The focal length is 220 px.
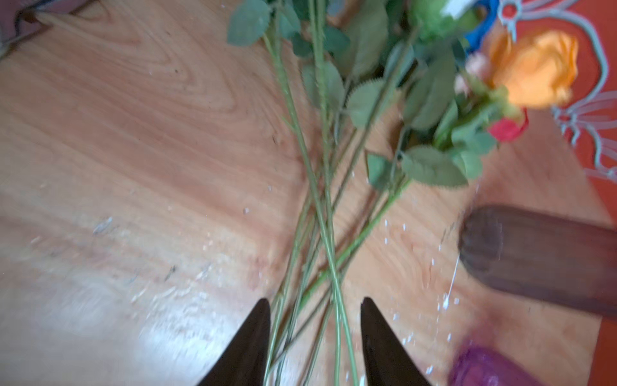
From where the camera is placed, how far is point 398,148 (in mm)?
207

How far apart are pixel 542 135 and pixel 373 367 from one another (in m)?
0.495

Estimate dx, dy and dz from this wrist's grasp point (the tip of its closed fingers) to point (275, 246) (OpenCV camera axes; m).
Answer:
(-0.032, -0.003, 0.088)

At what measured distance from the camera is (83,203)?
133 mm

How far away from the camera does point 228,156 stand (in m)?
0.166

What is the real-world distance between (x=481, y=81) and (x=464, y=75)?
17 mm

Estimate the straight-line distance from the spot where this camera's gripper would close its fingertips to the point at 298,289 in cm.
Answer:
10.1

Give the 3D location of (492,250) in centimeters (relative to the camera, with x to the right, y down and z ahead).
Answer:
(20.3, 6.9, 24.7)

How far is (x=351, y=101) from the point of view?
176 millimetres

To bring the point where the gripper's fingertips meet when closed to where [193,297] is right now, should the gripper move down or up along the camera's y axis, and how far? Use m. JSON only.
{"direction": "down", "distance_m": 0.026}

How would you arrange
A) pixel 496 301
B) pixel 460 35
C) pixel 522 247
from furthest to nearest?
pixel 496 301 > pixel 522 247 > pixel 460 35

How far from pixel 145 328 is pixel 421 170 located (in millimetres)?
240

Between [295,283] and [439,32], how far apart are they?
0.234m

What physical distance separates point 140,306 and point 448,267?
0.315 m

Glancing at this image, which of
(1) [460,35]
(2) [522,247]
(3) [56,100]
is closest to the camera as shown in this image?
(3) [56,100]

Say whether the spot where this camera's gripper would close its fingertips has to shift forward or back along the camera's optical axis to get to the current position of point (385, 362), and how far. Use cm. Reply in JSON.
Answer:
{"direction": "back", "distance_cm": 3.1}

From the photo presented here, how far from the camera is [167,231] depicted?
15.1 centimetres

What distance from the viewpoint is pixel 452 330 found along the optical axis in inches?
11.03

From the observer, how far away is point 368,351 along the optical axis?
0.079 metres

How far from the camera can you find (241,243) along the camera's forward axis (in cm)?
17.1

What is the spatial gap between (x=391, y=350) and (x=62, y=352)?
192 millimetres

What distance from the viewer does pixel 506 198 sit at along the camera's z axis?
32.7 cm

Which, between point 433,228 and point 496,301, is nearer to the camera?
point 433,228

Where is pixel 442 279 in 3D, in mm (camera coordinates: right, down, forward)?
(160, 110, 270)

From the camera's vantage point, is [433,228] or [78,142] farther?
[433,228]

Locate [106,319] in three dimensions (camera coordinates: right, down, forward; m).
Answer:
(-0.133, 0.080, 0.138)
